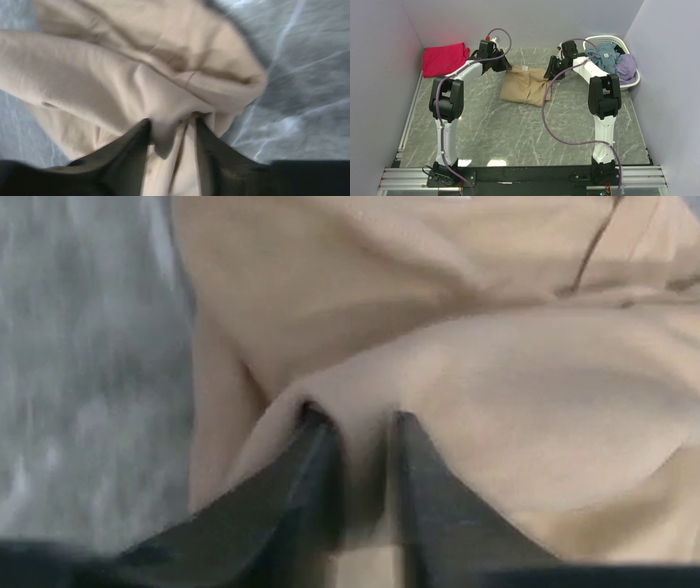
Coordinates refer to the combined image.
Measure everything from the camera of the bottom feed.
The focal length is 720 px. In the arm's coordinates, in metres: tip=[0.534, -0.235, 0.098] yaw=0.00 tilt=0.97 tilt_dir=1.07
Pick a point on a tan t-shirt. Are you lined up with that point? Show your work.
Tan t-shirt: at (508, 262)
Going straight down, the gripper lands at: (357, 421)
Gap right in the image ≈ 0.107 m
Gap up in the image ≈ 0.038 m
Image right, in the arm's axes = (cos(yaw), sin(yaw)) = (cos(0.00), sin(0.00)) = (1.000, 0.000)
Image up, in the arm's axes = (-sin(yaw), cos(yaw)) = (0.000, 1.000)
Move = gap right × image right + gap up × image up = 0.107 × (1.000, 0.000) + 0.038 × (0.000, 1.000) = (0.107, 0.038) m
New position = tip + move = (0.534, -0.235) + (0.107, 0.038) = (0.641, -0.197) m
Length of the move = √(0.107² + 0.038²) = 0.114 m
Lined up (within 0.02 m)? 0.114 ≥ 0.02, so no
